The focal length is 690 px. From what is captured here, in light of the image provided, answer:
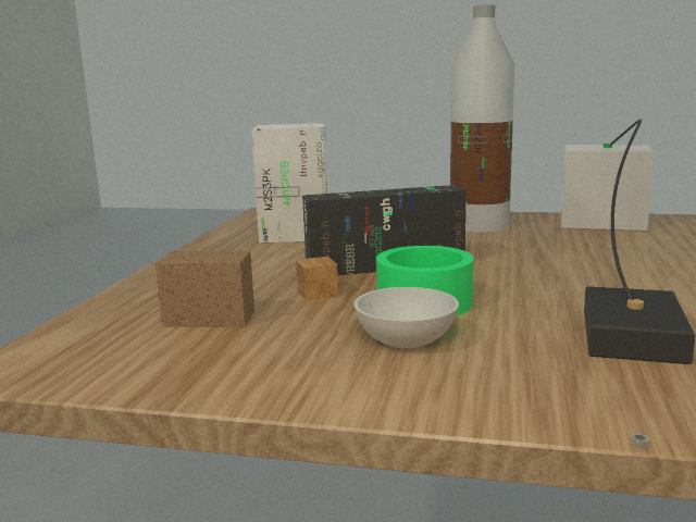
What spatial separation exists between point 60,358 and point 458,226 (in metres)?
0.462

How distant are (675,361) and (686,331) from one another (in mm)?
26

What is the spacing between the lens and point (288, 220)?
964 mm

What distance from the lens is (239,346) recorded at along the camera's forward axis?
0.610 meters

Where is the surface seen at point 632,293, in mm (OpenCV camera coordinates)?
(260, 29, 632)

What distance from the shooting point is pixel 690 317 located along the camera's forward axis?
64.7 centimetres

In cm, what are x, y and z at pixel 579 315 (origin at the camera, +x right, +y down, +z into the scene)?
(22.0, 5.2, 65.8)

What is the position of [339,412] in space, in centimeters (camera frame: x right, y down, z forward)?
(-0.6, 10.7, 48.7)

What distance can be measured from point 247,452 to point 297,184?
0.521 metres

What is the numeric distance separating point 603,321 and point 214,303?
34.5 cm

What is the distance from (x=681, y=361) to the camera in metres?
0.546

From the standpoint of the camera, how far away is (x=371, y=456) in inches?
18.38

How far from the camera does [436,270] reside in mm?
650

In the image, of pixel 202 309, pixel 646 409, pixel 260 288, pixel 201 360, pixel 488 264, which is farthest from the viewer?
pixel 488 264

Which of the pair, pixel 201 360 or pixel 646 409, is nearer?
pixel 646 409

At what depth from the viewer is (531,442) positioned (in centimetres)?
44.2

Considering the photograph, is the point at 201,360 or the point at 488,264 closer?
the point at 201,360

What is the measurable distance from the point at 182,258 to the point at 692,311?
48.9 centimetres

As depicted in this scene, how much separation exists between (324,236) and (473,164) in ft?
0.965

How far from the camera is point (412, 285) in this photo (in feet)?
2.147

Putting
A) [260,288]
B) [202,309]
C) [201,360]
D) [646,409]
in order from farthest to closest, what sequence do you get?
[260,288], [202,309], [201,360], [646,409]

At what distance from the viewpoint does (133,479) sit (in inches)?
74.93

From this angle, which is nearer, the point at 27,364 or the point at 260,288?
the point at 27,364
